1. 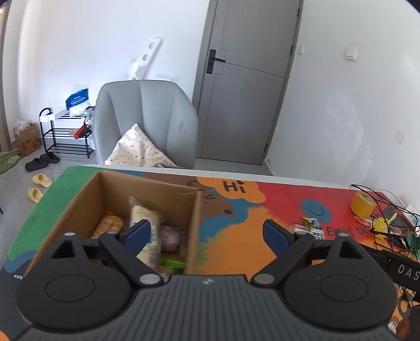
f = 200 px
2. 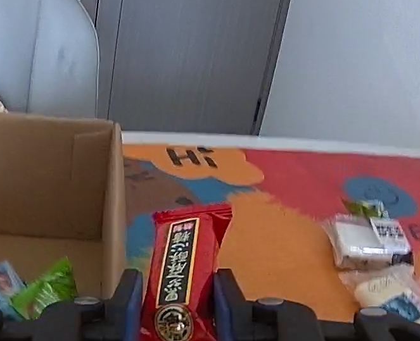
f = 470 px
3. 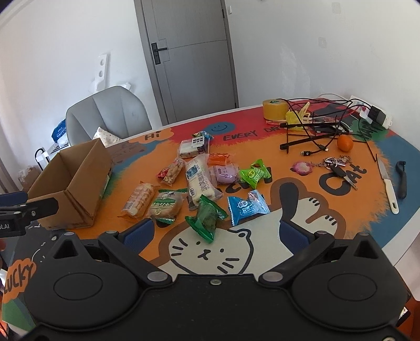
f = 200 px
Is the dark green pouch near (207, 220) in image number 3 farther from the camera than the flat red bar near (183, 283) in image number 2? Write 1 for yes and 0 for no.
1

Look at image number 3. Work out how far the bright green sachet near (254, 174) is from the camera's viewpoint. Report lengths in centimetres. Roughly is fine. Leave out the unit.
34

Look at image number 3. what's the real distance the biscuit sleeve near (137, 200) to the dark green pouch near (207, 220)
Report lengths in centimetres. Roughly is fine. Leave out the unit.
14

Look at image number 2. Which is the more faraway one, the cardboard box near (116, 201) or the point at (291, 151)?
point at (291, 151)

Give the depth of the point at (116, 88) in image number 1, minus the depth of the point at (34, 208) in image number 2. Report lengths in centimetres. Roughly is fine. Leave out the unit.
36

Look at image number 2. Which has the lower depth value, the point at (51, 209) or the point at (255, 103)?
point at (51, 209)

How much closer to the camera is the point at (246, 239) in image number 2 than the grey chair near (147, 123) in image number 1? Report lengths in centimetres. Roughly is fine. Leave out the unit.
42

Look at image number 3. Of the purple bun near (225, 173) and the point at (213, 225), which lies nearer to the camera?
point at (213, 225)

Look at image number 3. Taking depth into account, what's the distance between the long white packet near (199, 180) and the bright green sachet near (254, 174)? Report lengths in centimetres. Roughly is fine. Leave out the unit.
10

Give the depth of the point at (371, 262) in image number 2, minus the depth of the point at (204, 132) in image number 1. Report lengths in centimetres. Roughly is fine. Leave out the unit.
-153

